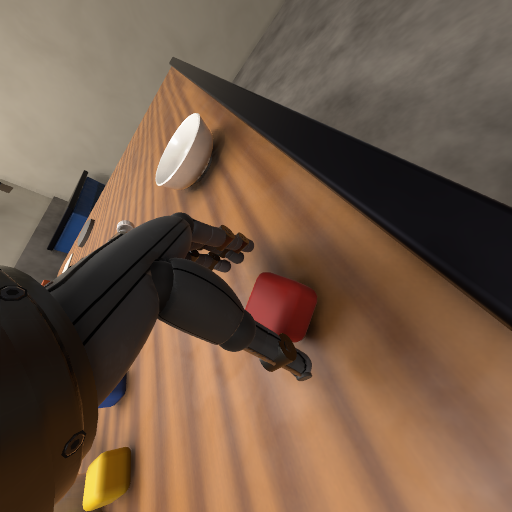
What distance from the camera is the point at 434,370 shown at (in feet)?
0.346

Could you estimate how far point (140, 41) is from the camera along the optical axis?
7.564 ft

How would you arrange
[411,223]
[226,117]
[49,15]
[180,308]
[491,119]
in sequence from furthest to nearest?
[49,15] > [491,119] > [226,117] > [411,223] > [180,308]

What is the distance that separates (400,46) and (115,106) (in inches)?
112.33

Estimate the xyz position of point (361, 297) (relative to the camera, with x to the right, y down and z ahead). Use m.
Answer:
(0.066, 0.026, 0.138)

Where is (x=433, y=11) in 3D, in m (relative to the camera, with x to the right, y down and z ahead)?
(0.902, -1.242, 1.118)

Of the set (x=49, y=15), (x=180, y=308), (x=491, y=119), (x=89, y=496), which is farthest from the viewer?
(x=49, y=15)

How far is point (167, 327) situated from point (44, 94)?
342.5cm

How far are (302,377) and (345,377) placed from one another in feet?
0.111

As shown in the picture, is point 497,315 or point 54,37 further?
point 54,37

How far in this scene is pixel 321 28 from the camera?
178.4 centimetres

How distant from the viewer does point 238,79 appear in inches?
105.53

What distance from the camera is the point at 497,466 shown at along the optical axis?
0.085m

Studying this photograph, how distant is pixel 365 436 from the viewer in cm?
11.5

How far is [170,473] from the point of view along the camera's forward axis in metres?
0.199

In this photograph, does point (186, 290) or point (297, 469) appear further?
point (297, 469)

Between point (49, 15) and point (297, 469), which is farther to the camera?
point (49, 15)

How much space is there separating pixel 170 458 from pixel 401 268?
257mm

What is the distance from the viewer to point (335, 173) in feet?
0.556

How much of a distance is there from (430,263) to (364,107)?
146.8cm

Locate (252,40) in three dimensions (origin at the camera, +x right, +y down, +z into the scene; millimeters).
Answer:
(-42, -2560, 2614)

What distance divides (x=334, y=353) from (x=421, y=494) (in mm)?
64

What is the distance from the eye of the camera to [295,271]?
0.179 meters
